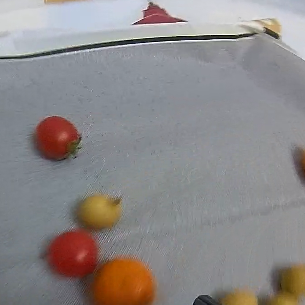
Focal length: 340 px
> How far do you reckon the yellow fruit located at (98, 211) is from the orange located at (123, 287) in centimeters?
5.3 centimetres.
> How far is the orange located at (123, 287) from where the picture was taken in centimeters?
17.3 centimetres.
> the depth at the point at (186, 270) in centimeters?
21.3 centimetres.
